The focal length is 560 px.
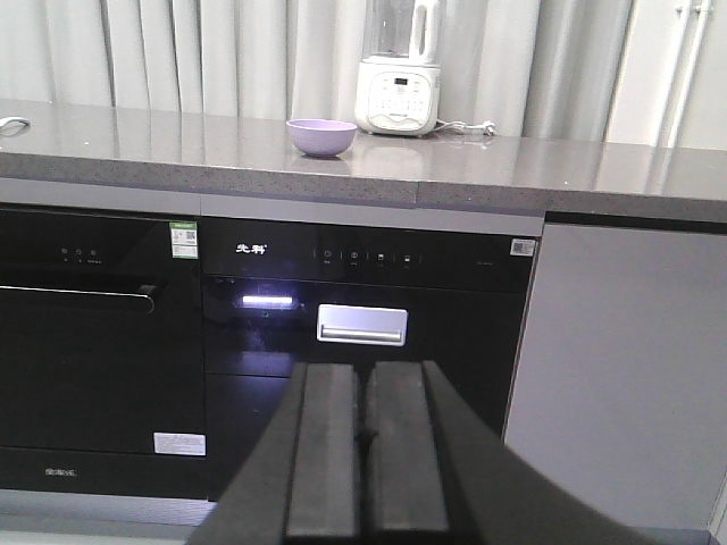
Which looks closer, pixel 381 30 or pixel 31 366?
pixel 31 366

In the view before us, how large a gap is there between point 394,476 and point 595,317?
1.047m

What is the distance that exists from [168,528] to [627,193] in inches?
43.40

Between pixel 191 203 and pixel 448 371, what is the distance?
1.833 ft

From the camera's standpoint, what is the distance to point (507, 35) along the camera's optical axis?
145.0cm

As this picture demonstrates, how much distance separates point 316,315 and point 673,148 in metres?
1.106

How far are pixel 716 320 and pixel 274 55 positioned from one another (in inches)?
45.62

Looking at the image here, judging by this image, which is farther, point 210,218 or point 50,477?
point 50,477

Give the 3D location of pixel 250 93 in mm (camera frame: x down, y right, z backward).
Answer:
(-428, -298, -1499)

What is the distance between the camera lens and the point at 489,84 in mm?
1491

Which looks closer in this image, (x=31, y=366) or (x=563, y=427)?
(x=31, y=366)

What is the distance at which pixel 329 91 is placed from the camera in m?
1.499

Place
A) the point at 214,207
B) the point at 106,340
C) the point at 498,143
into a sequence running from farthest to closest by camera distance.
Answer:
the point at 498,143, the point at 106,340, the point at 214,207

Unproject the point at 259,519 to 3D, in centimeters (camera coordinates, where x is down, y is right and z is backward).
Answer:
(3.3, -1.3, -6.9)

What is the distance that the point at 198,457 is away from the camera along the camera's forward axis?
1129 mm

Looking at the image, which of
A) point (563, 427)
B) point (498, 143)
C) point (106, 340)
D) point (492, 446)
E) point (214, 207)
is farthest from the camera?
point (498, 143)

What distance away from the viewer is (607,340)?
3.454ft

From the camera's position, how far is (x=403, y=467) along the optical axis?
8.3cm

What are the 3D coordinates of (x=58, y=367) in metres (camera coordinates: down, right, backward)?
(0.209, -0.562, -1.048)

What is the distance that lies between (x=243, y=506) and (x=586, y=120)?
1.636 m

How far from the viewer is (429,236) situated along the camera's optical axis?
978 millimetres

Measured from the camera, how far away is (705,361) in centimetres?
107.0

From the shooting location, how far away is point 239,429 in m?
1.109
